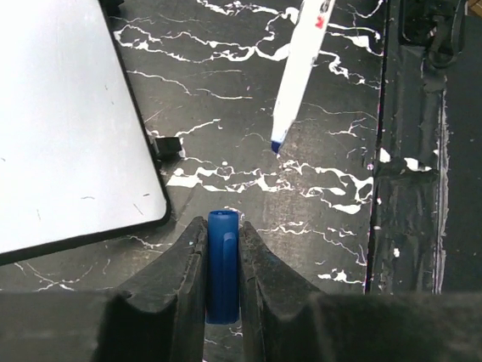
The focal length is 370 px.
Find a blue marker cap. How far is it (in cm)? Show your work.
Pixel: (223, 221)
Opposite edges: (222, 211), (222, 324)
Size in pixels = 324 - 211 = 113 px
Physical size: about 3.9 cm
Depth = focal length * physical size / size in pixels = 370 * 3.9 / 113 = 12.8 cm
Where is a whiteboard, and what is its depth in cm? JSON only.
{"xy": [16, 170], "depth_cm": 20.1}
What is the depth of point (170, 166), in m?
0.339
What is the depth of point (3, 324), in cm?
3.2
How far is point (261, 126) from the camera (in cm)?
35.4
